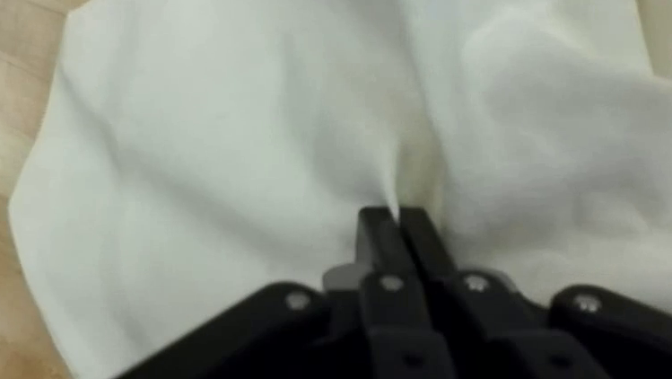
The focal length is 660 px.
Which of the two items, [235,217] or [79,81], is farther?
[79,81]

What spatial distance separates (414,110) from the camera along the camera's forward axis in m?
0.177

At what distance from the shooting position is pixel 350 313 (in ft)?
0.410

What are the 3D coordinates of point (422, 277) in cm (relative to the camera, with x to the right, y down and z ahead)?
(1.8, 1.8, 13.8)

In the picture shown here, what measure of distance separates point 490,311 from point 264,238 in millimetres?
82

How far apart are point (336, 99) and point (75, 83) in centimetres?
9.3

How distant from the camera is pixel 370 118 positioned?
0.588ft

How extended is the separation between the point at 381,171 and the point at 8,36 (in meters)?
0.174

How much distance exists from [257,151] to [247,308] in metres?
0.082

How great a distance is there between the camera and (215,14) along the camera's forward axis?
203mm

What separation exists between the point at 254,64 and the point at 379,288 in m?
0.096

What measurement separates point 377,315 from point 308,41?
0.330 feet

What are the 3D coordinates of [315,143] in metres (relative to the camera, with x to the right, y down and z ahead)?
(-0.006, -0.013, 0.185)

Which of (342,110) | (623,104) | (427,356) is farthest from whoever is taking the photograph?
(342,110)

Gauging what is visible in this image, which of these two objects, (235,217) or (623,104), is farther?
(235,217)

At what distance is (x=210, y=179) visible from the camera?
0.192 metres

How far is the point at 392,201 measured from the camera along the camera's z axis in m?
0.169

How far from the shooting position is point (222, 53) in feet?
0.657

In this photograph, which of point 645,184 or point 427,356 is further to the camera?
point 645,184

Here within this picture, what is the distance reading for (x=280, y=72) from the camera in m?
0.193

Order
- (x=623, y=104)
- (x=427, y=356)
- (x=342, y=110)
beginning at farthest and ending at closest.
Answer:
(x=342, y=110), (x=623, y=104), (x=427, y=356)

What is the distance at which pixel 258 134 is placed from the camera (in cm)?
19.1

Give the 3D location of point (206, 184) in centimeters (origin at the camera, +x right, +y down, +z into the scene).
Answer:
(-3.9, -0.1, 19.3)
